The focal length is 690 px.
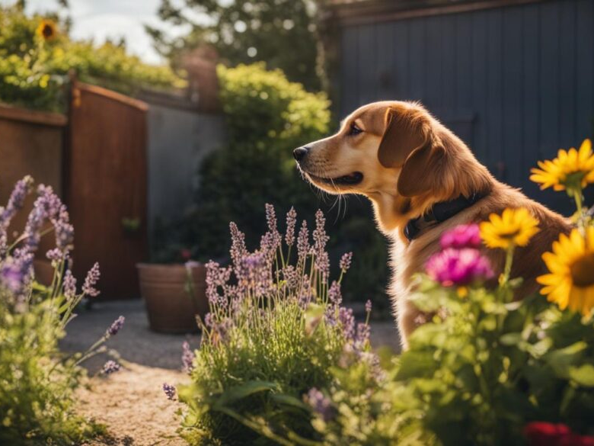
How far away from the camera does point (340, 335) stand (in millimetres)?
2748

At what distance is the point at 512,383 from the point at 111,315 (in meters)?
5.66

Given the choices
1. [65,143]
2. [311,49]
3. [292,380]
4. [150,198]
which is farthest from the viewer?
[311,49]

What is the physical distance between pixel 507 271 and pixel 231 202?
707cm

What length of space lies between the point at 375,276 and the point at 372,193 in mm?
4053

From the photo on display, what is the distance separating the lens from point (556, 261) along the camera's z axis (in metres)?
1.71

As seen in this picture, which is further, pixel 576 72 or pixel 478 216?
pixel 576 72

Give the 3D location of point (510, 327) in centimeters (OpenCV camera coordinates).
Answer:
(55, 27, 176)

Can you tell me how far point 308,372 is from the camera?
2477mm

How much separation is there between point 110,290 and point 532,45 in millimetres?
6346

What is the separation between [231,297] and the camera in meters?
2.79

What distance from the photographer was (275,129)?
9.86 m

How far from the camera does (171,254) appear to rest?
7.39 m

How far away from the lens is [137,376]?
14.3ft

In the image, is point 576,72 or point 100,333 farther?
point 576,72

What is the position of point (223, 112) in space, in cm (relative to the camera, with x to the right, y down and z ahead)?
(-109, -164, 1021)

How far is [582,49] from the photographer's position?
908 centimetres

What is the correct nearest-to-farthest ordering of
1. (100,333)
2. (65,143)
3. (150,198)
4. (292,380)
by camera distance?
(292,380) → (100,333) → (65,143) → (150,198)

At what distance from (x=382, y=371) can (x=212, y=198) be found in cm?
700

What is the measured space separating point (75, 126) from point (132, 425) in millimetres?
4810

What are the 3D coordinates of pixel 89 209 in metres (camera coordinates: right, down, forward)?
(-2.24, -0.15, 7.41)

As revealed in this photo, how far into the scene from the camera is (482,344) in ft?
5.47

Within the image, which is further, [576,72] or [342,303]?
[576,72]
